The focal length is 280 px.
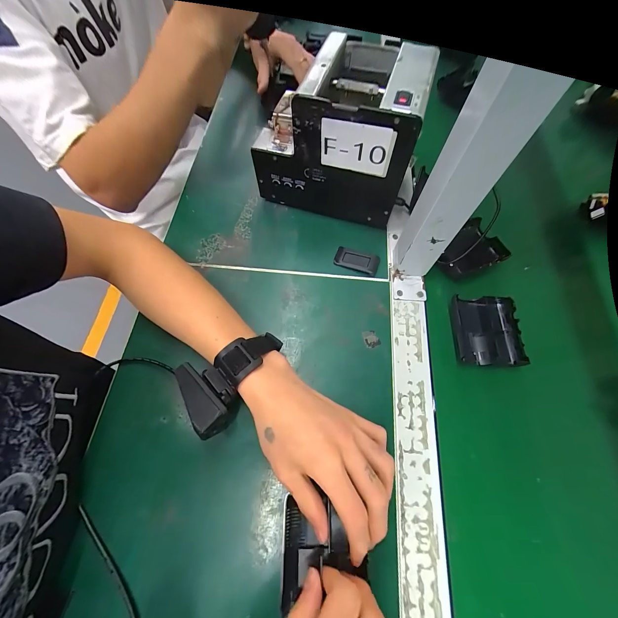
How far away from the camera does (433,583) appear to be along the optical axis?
23.3cm

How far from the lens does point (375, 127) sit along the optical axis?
0.861 ft

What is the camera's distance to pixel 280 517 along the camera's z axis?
250mm

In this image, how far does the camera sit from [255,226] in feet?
1.250

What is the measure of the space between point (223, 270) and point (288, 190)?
0.446ft

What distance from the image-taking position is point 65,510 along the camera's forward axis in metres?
0.236

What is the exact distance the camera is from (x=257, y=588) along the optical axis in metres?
0.230

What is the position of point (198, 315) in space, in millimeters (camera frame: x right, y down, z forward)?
(-108, 7, 273)

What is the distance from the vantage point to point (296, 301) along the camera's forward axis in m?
0.336

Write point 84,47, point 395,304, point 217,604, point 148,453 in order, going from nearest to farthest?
point 217,604, point 148,453, point 395,304, point 84,47

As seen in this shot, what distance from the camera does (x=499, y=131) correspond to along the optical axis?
0.597 ft

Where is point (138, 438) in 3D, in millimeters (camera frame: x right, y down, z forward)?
(-169, 128, 274)

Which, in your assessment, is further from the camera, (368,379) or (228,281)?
(228,281)

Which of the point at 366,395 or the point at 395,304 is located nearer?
the point at 366,395

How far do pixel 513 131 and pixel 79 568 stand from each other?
0.470 m

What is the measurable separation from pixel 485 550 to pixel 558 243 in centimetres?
41.7

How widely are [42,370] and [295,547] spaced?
0.850 feet

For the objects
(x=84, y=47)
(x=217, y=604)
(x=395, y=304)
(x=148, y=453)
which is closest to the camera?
(x=217, y=604)

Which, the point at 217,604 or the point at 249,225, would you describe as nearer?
the point at 217,604

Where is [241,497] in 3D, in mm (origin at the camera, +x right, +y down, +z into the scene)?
(-63, 176, 258)

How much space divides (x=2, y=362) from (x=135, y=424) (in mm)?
118

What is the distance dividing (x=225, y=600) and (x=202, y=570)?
0.029m

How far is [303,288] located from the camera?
0.344 meters
